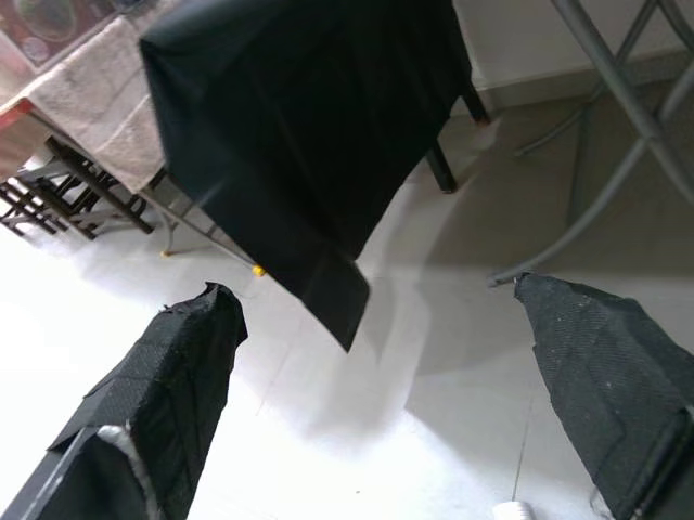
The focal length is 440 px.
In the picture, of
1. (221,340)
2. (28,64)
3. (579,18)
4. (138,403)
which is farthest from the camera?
(28,64)

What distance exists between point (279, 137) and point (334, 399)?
0.549m

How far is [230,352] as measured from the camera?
9.6 cm

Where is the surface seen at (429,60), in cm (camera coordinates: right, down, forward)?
(17.3, -44.5, 99.5)

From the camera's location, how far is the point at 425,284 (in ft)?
3.310

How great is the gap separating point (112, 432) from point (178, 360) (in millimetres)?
15

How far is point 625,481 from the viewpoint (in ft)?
0.221

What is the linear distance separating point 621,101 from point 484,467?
574 mm

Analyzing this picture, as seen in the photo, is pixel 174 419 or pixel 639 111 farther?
pixel 639 111

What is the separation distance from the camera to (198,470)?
78 millimetres

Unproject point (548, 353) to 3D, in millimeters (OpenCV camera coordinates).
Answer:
(40, 19, 90)

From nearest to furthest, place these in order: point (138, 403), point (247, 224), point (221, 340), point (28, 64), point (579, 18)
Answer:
1. point (138, 403)
2. point (221, 340)
3. point (579, 18)
4. point (247, 224)
5. point (28, 64)

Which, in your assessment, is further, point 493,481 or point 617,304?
point 493,481

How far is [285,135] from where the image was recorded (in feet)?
2.162

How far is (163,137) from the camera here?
0.507 metres

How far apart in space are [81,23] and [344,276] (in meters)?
0.658

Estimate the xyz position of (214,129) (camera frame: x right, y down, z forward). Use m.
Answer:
(-0.166, -0.155, 0.532)

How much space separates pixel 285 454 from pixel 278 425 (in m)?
0.069

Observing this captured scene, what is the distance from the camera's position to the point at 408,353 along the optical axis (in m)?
0.916

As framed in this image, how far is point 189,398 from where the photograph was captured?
0.073 meters

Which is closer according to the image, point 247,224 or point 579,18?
point 579,18

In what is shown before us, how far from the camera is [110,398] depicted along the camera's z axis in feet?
0.202

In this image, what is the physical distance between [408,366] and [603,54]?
622 millimetres
